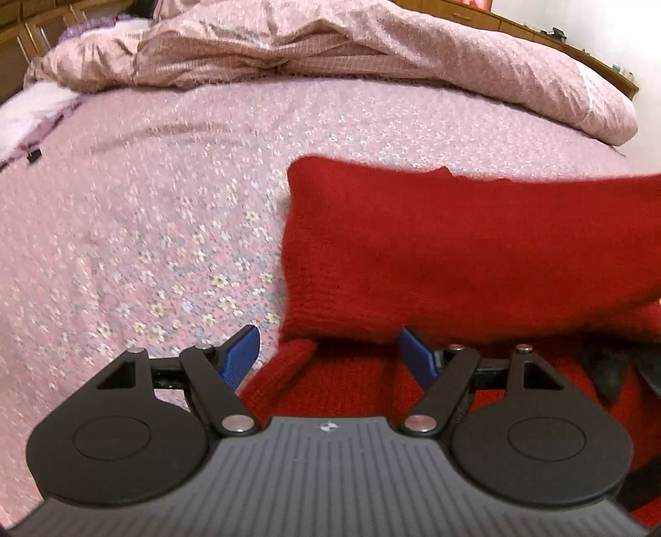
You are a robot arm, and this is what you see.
Seen from the camera, the spot at [119, 331] lies at a depth of 168mm.
Between the spot at [406, 333] and the spot at [66, 222], the one that comes first in depth is the spot at [406, 333].
The camera sees the spot at [379, 264] at a depth of 169mm.
The camera sees the spot at [386, 163] at a depth of 332mm.
Comparing the spot at [93, 112] and the spot at [259, 195], the smaller distance from the camera belongs to the spot at [259, 195].
